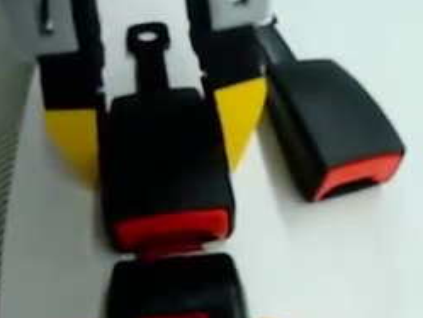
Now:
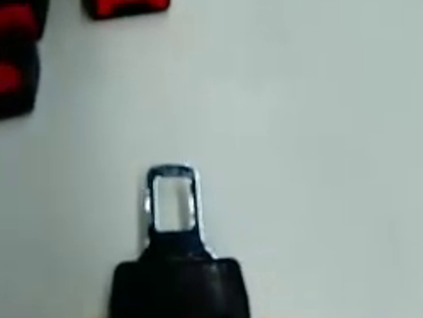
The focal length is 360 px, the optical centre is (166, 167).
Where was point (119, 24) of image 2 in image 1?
[322, 207]
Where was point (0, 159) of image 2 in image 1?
out of view
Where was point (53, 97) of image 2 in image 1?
out of view
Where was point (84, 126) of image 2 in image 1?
out of view
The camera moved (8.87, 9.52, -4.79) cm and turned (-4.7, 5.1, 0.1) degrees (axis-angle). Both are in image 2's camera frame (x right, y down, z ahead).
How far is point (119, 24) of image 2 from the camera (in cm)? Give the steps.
Same point in image 1: (322, 207)
Lens distortion: too large to triangulate
Depth by eye ≈ 21.2 cm
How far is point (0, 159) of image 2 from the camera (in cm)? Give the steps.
Same point in image 1: out of view, so can't triangulate
Depth by eye ≈ 16.9 cm
